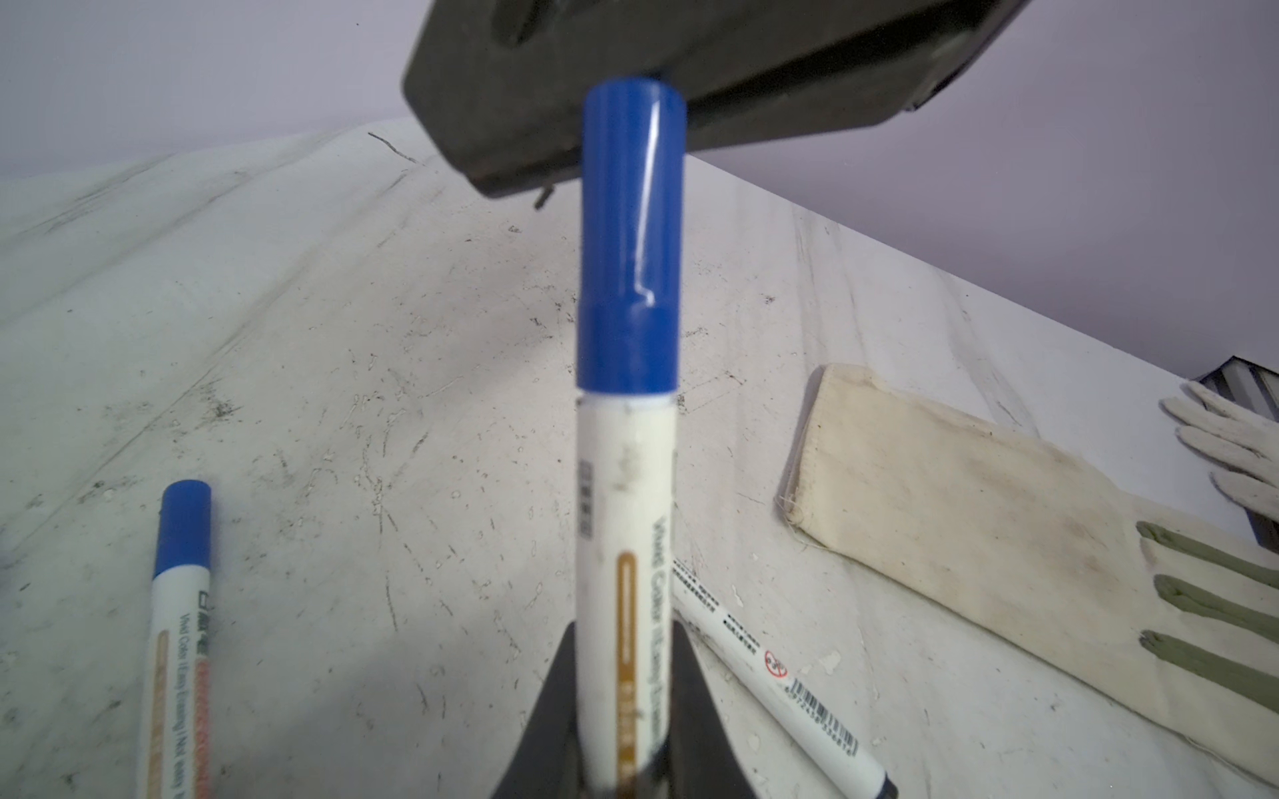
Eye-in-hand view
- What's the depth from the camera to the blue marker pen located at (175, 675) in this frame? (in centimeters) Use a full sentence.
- The depth of the blue marker pen located at (175, 675) is 12.9 cm.
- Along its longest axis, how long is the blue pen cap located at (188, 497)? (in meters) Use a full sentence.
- Judging from the image, the blue pen cap located at (188, 497) is about 0.031 m long.
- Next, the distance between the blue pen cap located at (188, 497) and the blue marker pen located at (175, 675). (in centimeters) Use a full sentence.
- The direct distance between the blue pen cap located at (188, 497) and the blue marker pen located at (175, 675) works out to 6.0 cm.
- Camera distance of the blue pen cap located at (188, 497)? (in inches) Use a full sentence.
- The estimated depth of the blue pen cap located at (188, 497) from the camera is 6.4 in.
